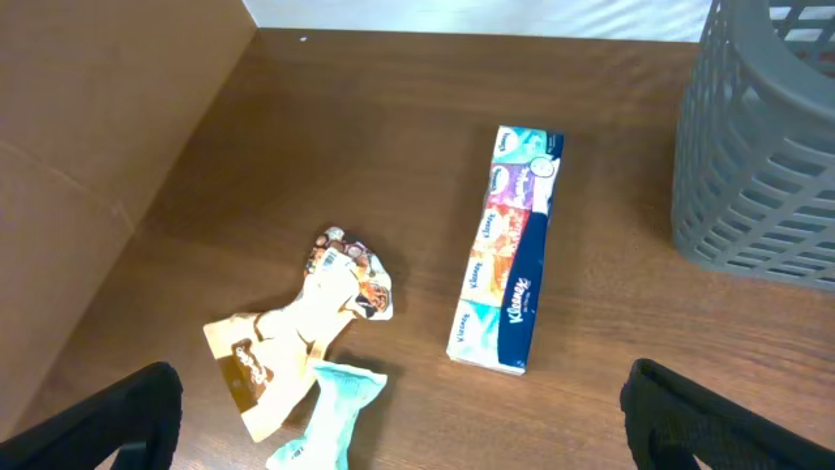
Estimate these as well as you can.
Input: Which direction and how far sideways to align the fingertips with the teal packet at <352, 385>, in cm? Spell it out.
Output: Left seven centimetres.
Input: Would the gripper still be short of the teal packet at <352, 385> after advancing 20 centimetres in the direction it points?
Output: Yes.
